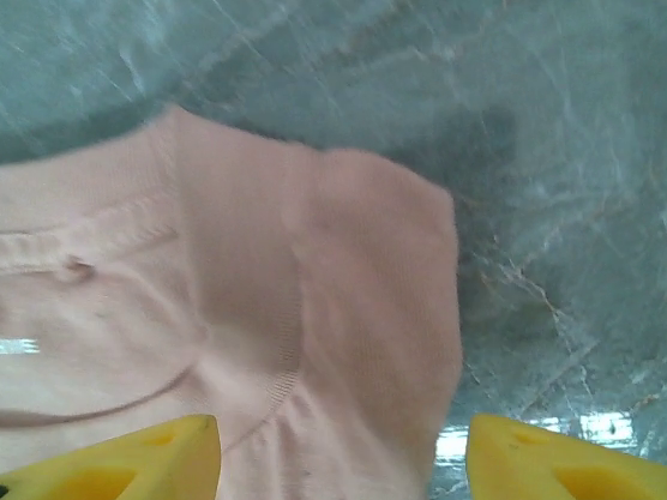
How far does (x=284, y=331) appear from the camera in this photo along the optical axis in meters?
0.12

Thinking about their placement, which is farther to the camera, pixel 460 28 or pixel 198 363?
pixel 198 363

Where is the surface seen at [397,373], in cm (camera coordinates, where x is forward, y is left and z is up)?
(11.1, -1.5, -2.9)

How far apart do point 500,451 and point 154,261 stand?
9.3 cm

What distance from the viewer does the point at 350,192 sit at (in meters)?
0.11

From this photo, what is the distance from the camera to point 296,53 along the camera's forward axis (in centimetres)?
10.9

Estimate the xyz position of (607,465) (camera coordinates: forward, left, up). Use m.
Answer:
(0.068, -0.041, -0.032)

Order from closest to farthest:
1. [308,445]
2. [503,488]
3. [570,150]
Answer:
[503,488] → [570,150] → [308,445]

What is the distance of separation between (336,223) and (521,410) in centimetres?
6.4

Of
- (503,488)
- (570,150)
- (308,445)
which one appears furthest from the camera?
(308,445)

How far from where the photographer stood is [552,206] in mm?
102

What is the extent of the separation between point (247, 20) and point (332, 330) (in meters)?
0.08

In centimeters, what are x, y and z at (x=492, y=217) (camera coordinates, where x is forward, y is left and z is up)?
(10.6, -3.6, 0.7)

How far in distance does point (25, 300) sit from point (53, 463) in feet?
0.26

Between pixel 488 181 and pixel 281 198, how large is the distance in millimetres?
48

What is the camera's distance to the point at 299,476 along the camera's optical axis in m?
0.12

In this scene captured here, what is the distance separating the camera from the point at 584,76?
0.10m

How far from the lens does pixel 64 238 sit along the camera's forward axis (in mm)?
127

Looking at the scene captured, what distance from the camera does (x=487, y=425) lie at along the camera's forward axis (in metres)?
0.08

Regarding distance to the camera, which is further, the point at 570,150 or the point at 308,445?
the point at 308,445

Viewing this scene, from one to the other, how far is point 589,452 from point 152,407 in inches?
4.33

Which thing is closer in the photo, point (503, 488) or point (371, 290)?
point (503, 488)

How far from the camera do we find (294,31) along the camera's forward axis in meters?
0.11
